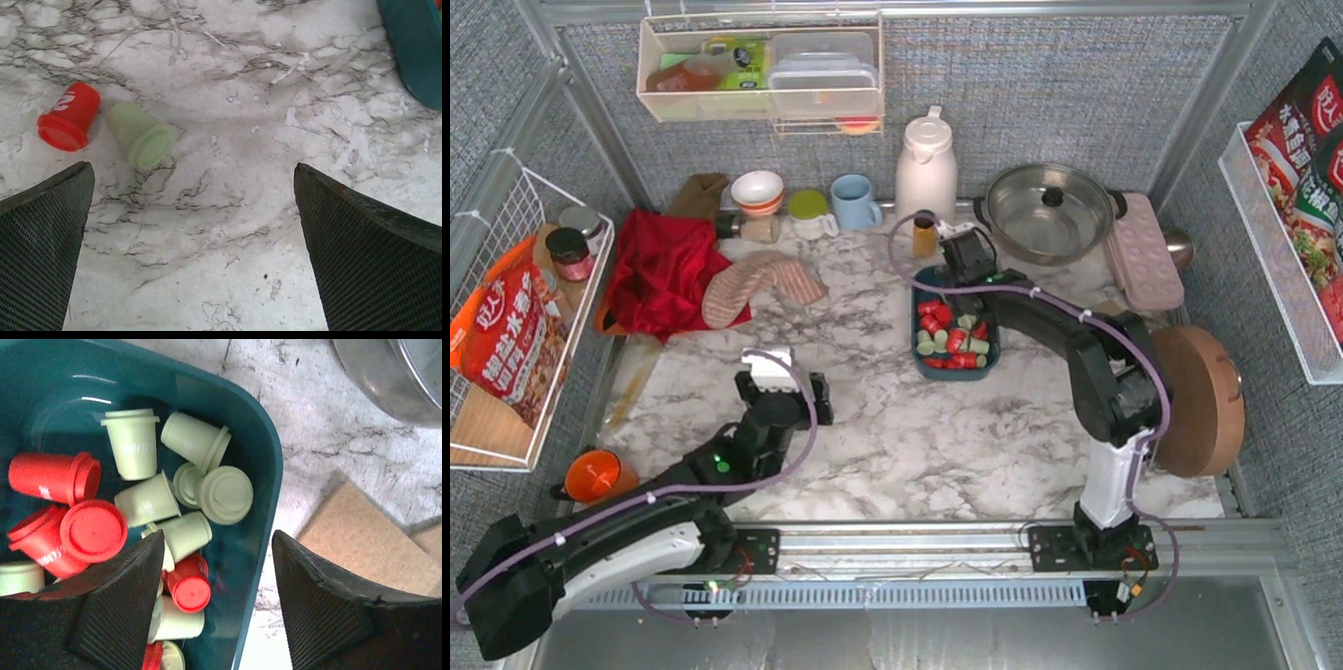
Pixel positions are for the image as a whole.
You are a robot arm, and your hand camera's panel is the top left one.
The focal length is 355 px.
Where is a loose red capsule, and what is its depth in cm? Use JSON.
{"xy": [71, 117], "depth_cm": 23.4}
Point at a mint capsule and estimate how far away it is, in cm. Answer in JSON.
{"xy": [141, 136], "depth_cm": 23.2}
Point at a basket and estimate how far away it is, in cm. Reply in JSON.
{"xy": [413, 36], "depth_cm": 27.7}
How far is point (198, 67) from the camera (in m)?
0.29
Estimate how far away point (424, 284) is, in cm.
6.4
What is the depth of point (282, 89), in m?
0.29
